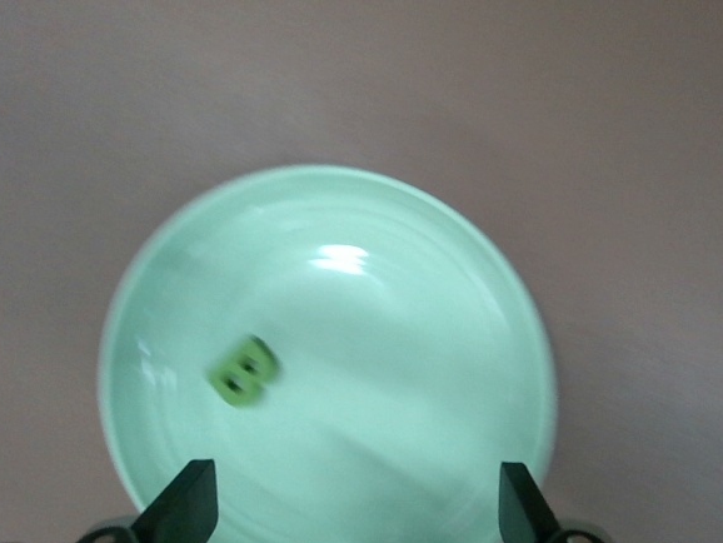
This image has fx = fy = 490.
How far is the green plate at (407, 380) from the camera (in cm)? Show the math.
True size ≈ 20.0 cm
Edge pixels: (99, 382), (553, 382)
Size in the image = 553 - 99 = 454 px
Distance = focal length × true size / size in the image = 490 × 20.0 / 454 = 21.6 cm
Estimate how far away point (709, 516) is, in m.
0.225
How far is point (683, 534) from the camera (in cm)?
22.7
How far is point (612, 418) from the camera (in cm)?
22.5
